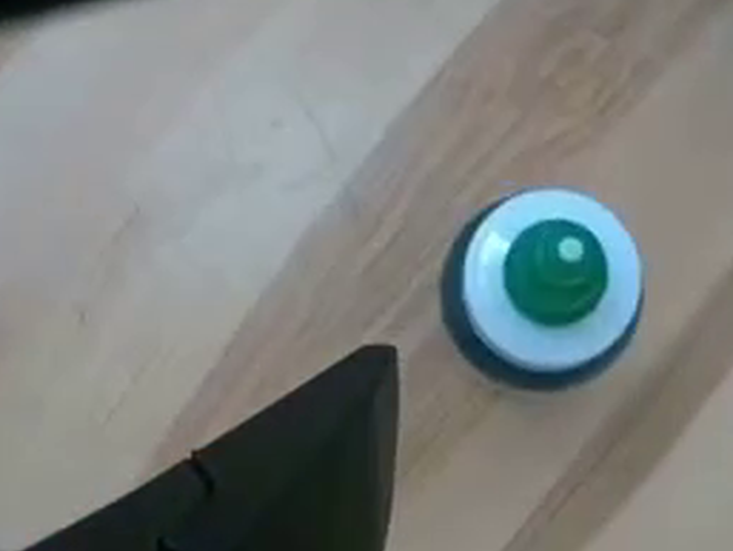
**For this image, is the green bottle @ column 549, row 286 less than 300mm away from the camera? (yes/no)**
yes

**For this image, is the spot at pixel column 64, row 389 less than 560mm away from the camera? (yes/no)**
yes

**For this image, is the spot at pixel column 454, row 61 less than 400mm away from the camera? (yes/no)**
yes

